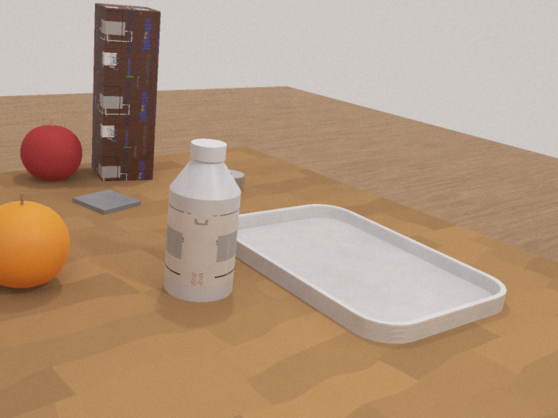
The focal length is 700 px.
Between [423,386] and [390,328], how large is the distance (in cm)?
6.5

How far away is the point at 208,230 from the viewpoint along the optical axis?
588mm

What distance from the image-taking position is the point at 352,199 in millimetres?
942

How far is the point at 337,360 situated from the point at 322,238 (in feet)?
0.837

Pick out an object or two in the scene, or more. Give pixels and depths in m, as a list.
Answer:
- box [125, 91]: 0.878 m
- tray [365, 273]: 0.698 m
- tile [106, 201]: 0.815 m
- bottle [202, 226]: 0.585 m

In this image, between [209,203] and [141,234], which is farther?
[141,234]

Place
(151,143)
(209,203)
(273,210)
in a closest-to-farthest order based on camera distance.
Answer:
(209,203), (273,210), (151,143)

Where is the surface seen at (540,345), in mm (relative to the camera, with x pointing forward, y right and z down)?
(597, 222, 116)

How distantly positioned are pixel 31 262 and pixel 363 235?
0.379 metres

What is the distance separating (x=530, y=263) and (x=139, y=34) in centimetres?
53.4

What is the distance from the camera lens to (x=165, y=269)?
620 mm

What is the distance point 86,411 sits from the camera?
0.446 meters

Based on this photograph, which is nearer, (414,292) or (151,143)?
(414,292)

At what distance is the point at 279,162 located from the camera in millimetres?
1087

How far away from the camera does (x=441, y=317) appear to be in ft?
1.948

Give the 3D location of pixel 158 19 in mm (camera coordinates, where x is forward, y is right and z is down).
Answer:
(867, -148, -233)

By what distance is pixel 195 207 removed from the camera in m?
0.581

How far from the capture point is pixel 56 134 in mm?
855
